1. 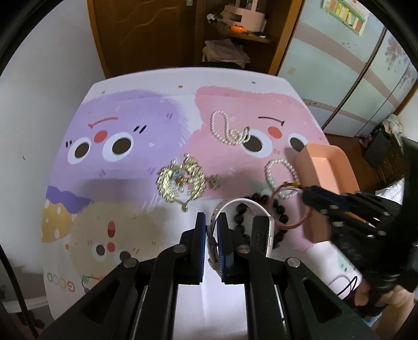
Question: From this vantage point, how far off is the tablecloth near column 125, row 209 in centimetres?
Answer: 21.7 cm

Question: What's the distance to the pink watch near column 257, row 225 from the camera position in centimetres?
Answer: 13.0 cm

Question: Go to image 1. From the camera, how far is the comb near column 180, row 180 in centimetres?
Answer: 24.4 cm

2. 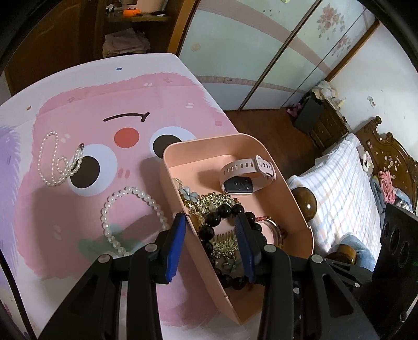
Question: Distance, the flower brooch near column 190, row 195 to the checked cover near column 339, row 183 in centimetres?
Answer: 94.9 cm

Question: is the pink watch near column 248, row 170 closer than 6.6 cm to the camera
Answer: no

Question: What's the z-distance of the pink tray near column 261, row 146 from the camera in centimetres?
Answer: 19.5 cm

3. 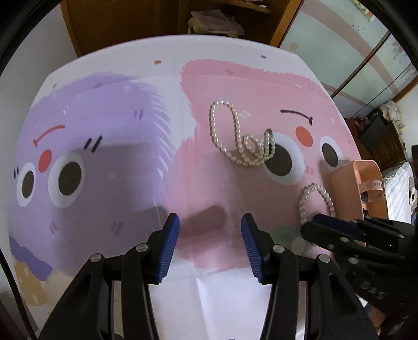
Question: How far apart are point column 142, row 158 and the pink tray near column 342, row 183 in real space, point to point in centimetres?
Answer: 24.4 cm

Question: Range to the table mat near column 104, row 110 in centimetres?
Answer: 16.3 cm

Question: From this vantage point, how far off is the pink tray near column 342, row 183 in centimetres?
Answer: 15.7 cm

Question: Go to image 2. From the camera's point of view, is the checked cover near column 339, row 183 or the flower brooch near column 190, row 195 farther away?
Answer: the checked cover

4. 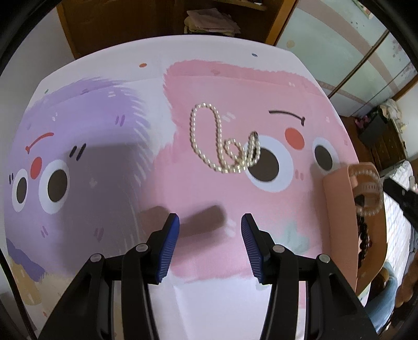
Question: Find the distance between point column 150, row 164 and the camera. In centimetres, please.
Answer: 15.2 cm

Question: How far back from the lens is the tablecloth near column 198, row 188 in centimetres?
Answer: 15.2 cm

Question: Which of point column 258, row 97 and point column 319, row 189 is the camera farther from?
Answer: point column 258, row 97

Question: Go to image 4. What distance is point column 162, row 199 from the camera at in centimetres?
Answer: 14.4 cm

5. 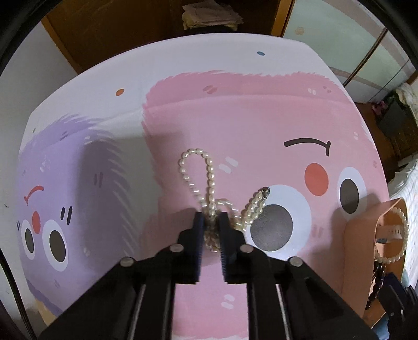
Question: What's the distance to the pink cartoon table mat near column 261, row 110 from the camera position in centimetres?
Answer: 14.1 cm

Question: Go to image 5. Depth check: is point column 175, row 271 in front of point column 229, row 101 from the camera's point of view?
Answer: yes

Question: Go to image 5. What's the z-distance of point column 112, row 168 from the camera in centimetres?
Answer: 12.8 cm

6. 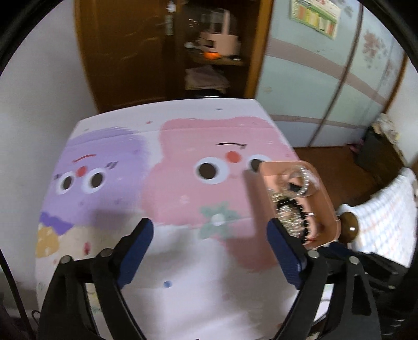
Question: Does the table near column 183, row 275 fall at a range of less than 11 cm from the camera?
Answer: no

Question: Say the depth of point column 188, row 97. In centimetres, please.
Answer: 111.3 cm

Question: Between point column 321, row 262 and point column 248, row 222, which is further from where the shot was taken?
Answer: point column 248, row 222

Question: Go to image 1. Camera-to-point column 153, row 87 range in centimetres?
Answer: 34.9 cm

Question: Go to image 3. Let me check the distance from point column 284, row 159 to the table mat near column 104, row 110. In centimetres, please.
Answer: 23.6 cm

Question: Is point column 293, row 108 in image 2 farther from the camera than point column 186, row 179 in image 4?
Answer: yes

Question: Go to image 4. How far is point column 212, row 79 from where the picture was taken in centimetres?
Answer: 19.9 cm

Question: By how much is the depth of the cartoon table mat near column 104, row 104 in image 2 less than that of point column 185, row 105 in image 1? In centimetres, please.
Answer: 13.1 cm

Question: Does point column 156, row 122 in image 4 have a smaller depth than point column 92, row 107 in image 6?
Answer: yes

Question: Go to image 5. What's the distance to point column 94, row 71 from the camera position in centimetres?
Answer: 16.5 cm

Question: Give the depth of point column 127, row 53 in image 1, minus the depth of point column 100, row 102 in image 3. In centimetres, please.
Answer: 77.1 cm

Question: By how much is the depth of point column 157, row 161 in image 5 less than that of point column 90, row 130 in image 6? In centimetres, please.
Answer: 24.4 cm

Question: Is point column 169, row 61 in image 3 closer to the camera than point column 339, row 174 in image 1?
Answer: yes

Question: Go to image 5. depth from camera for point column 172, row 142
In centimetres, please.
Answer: 13.3 cm

